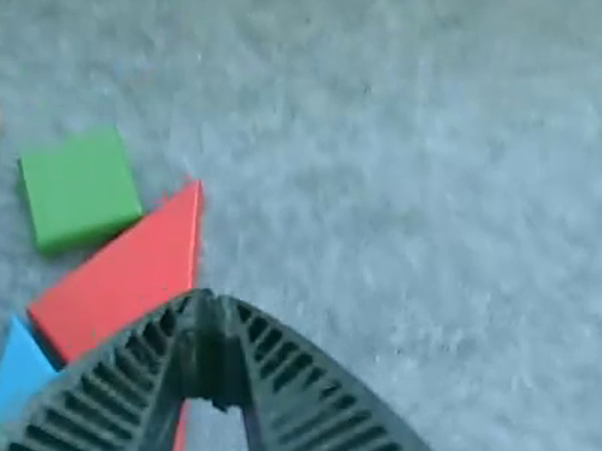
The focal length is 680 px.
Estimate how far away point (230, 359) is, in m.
0.12
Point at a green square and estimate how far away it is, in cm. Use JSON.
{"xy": [77, 183], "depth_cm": 22.2}
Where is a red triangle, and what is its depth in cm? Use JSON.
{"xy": [147, 266], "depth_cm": 20.7}
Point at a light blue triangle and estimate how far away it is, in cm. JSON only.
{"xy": [23, 371], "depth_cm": 19.0}
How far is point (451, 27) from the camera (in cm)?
28.9
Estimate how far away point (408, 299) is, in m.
0.22
